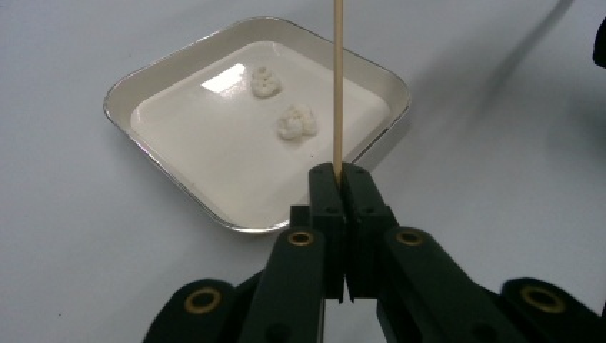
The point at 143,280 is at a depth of 5.6 inches.
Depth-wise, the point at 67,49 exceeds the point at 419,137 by 1.8 inches.
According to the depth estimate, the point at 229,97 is 8.5 inches from the camera.
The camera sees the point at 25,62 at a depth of 9.3 inches.
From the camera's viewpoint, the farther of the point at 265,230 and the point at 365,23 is the point at 365,23.
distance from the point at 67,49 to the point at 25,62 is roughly 1.2 inches
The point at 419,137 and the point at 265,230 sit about 4.8 inches from each other.
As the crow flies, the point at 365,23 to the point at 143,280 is 10.6 inches.
